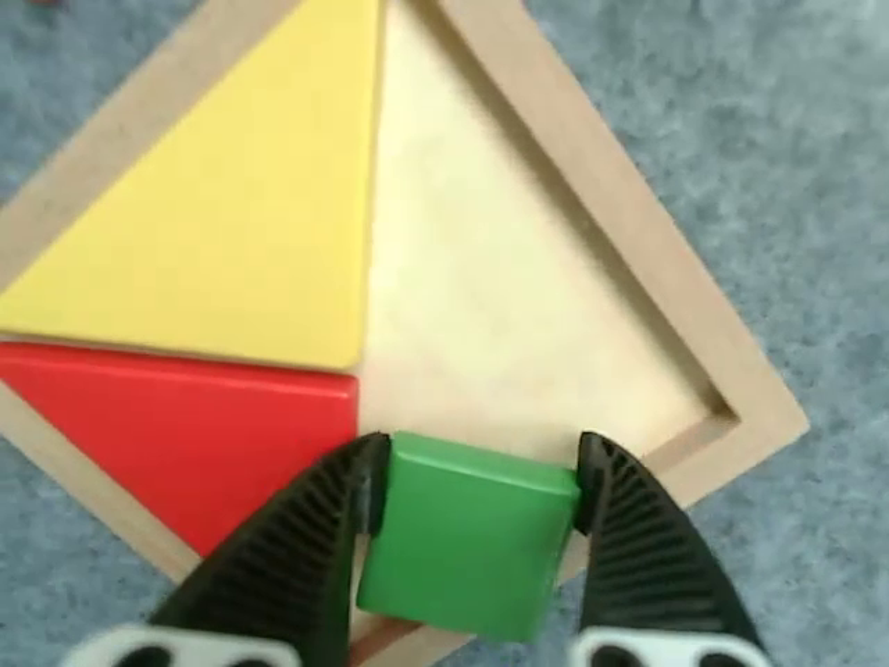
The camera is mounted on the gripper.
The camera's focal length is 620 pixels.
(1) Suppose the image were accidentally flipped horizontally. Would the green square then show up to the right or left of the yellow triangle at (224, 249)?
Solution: left
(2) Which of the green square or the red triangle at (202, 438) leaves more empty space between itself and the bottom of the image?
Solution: the red triangle
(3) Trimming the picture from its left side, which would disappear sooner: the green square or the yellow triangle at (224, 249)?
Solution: the yellow triangle
